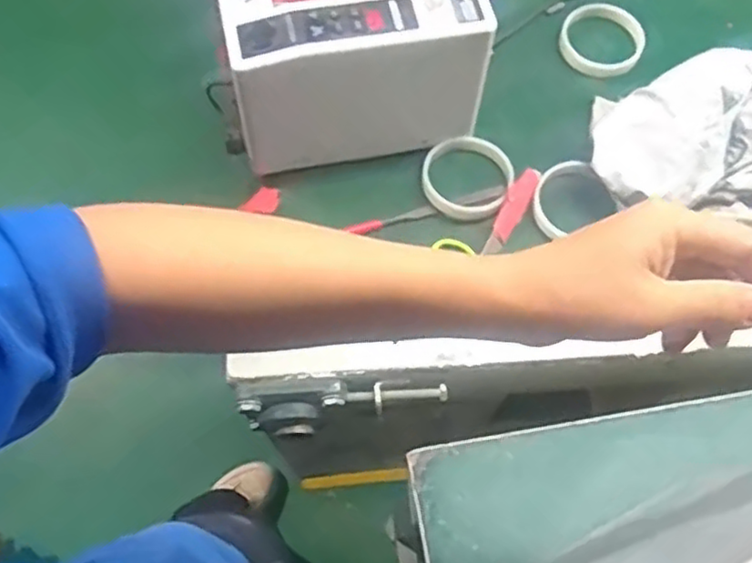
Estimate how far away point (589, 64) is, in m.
0.709
